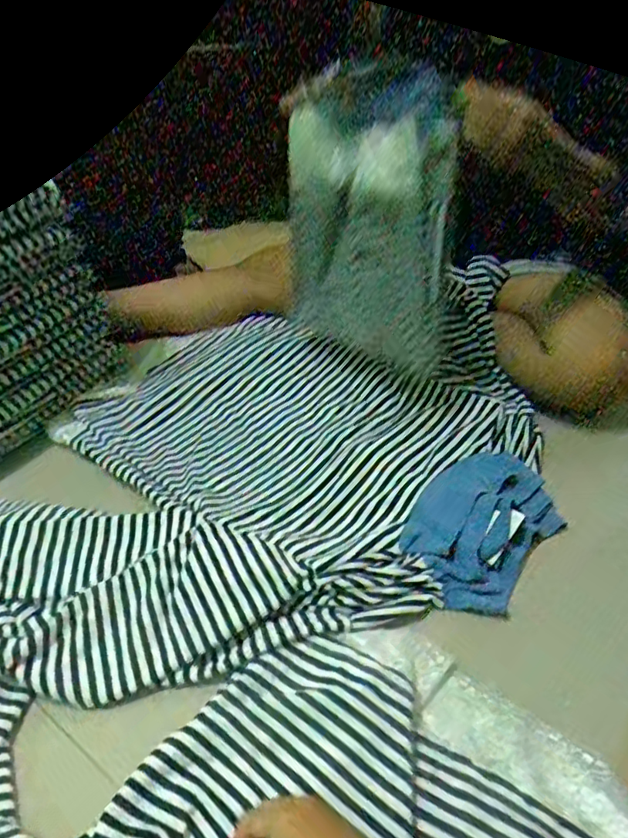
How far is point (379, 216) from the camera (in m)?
0.72
